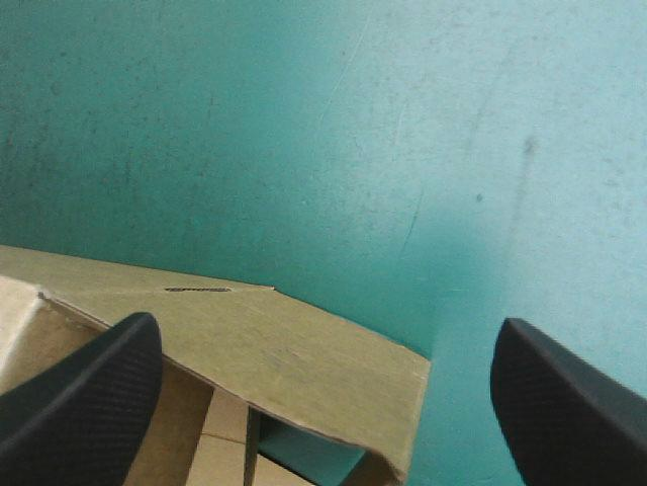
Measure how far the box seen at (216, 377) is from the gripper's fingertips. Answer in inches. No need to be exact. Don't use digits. One inch.
